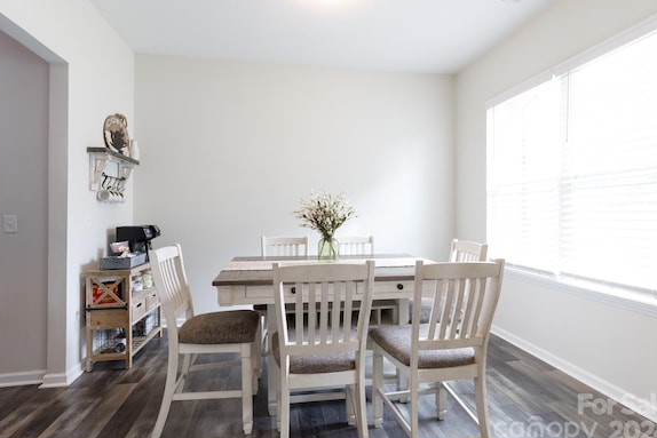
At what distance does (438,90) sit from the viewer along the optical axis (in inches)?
152

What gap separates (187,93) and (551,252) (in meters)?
3.64

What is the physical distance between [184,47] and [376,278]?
291 cm

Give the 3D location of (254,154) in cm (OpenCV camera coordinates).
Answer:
(-77, -67, 352)

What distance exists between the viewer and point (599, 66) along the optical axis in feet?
7.40

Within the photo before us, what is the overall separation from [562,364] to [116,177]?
3.95 metres

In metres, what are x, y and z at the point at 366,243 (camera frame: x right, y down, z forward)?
(0.35, 0.22, 3.01)

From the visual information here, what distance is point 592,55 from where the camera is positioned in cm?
227

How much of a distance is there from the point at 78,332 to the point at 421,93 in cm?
393

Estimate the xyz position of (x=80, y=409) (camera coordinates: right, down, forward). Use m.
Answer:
(-1.49, 1.15, 2.04)

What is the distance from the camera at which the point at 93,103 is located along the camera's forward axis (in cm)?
263

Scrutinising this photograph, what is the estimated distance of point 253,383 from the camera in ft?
7.20

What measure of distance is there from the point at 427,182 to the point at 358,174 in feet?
2.69

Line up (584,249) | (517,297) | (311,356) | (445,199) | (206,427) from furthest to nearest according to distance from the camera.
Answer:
1. (445,199)
2. (517,297)
3. (584,249)
4. (206,427)
5. (311,356)

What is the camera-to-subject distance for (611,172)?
7.11 feet

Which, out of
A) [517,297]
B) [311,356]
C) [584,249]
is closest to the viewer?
[311,356]

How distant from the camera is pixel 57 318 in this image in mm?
2315

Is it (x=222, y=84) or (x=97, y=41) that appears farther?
(x=222, y=84)

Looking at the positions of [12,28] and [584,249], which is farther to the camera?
[584,249]

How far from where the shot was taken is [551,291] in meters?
2.63

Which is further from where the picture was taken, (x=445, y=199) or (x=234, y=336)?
(x=445, y=199)

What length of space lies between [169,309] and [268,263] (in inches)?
29.2

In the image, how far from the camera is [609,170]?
85.9 inches
